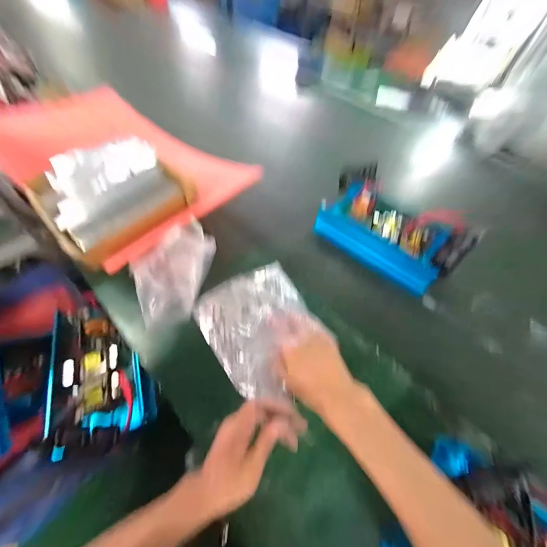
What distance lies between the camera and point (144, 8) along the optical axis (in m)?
1.793

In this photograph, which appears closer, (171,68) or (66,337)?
(66,337)

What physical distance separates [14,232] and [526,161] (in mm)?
1455

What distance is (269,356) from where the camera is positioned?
39.5 cm

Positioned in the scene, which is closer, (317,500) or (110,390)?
(317,500)

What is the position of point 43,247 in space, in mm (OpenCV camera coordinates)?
(-555, -63, 614)

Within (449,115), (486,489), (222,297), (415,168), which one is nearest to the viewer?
(486,489)

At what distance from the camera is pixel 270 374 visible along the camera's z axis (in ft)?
1.260

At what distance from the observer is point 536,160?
0.820m

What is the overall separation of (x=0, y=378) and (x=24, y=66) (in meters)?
1.044

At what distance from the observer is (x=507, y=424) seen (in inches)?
21.29

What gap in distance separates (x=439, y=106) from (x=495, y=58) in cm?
22.3

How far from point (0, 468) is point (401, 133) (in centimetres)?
151.3

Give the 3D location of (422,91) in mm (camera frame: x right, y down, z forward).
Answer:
(563, -689, 963)

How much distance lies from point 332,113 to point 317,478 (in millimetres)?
1407

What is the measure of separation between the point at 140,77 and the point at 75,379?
250.4 cm

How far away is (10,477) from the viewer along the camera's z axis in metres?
0.432

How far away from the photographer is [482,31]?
0.922 m

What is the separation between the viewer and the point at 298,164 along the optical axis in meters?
1.511

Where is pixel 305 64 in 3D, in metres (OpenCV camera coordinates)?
(0.143, -0.945, 1.150)

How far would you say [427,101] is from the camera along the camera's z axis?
3.161 feet

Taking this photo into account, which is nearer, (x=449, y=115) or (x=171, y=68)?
(x=449, y=115)

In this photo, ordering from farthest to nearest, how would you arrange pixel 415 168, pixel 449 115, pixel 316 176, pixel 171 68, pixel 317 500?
pixel 171 68, pixel 316 176, pixel 415 168, pixel 449 115, pixel 317 500
